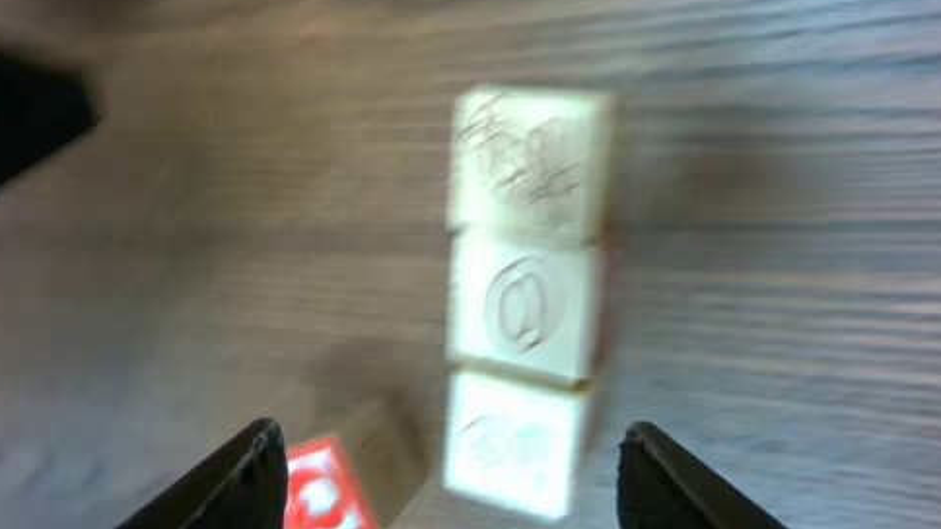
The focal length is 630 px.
(1) Please tell me how far I should go up or down in the tool frame to center on the pale block at x=525, y=288.
Solution: 0.3 centimetres up
(2) Along the approach direction, how far is the pale block at x=525, y=288 past the fingertips?
[a] 10.1 centimetres
[b] 15.1 centimetres
[c] 6.7 centimetres
[d] 4.5 centimetres
Solution: d
(3) Does reaching the pale block at x=525, y=288 mean moving the hand left or right?
[a] left
[b] right
Solution: b
